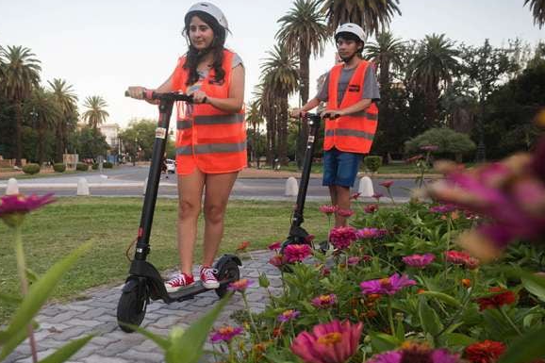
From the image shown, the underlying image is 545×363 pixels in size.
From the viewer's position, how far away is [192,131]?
402cm

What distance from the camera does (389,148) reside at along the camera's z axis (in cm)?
5628

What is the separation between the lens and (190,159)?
13.2 ft

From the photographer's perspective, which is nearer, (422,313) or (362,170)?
(422,313)

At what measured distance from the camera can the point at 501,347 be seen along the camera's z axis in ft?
4.58

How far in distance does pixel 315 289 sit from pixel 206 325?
89.2 inches

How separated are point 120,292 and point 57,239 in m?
3.55

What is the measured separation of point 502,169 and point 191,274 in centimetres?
371

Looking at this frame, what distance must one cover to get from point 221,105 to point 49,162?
251 feet

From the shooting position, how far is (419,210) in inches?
203

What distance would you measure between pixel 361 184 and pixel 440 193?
47.3 feet

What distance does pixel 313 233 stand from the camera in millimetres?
7925

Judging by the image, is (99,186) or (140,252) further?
(99,186)

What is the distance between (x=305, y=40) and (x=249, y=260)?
4155 cm

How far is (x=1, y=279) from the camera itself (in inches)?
197

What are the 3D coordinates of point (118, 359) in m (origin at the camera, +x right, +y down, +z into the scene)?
(-0.85, 0.98, 3.00)

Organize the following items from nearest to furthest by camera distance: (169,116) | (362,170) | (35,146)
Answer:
1. (169,116)
2. (362,170)
3. (35,146)

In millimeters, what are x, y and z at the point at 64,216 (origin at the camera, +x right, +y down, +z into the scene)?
(-4154, 694, 10877)

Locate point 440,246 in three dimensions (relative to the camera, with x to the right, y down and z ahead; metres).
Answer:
(1.05, 0.41, 3.61)

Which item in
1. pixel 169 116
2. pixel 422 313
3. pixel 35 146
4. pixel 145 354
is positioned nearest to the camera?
pixel 422 313

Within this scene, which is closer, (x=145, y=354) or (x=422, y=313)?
(x=422, y=313)

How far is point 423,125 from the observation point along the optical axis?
182ft

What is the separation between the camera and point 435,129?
47.5 meters
